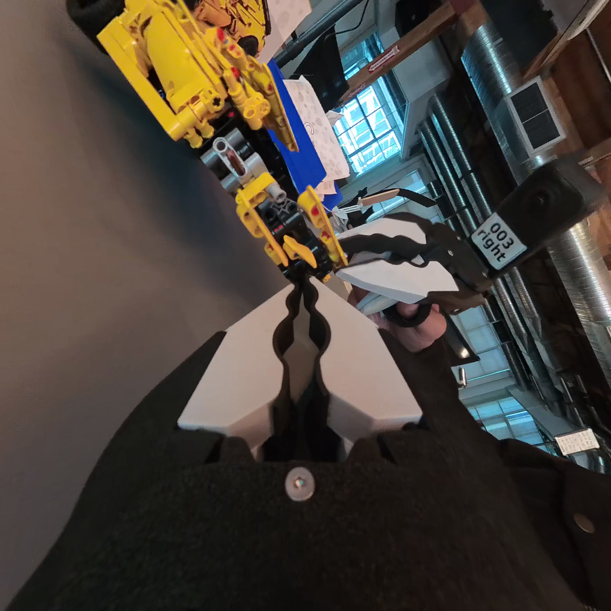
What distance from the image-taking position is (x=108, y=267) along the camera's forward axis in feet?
0.454

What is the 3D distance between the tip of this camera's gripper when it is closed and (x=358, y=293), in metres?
0.125

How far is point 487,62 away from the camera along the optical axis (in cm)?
278.0

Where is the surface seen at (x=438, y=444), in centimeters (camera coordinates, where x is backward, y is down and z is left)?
(-6.0, 3.3, -3.1)

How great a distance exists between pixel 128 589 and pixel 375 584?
0.121 feet

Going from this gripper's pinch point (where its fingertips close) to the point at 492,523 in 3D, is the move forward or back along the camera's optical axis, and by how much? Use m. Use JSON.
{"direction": "back", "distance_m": 0.105}

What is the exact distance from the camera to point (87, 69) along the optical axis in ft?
0.615

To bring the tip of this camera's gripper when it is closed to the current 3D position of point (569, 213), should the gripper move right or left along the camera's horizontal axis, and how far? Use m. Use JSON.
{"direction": "right", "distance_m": 0.171}

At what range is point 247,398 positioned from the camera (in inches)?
2.77

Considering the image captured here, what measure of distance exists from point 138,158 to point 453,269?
0.259 m

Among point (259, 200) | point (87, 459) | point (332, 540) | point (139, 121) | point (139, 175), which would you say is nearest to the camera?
point (332, 540)

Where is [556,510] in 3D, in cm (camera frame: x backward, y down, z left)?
(-22.8, 18.2, -22.3)

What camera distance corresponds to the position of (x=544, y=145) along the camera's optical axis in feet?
8.760

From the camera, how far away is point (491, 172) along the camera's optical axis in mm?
4567

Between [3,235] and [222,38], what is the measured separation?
147 mm

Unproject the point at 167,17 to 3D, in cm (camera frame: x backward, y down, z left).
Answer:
(-11.7, -13.1, 6.3)

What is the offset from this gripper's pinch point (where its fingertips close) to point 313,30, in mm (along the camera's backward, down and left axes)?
(-466, -650, -19)

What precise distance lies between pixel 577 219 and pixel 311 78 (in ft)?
4.839

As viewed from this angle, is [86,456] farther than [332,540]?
Yes

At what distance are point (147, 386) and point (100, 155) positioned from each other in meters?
0.152

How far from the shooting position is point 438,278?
182mm

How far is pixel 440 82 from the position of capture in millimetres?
4627

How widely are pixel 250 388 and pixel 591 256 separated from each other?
4.165 meters

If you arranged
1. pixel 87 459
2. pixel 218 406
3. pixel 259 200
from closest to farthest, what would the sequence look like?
pixel 218 406 < pixel 87 459 < pixel 259 200

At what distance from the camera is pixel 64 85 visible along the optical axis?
0.163 m

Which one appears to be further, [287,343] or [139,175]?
[139,175]

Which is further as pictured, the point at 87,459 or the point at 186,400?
the point at 87,459
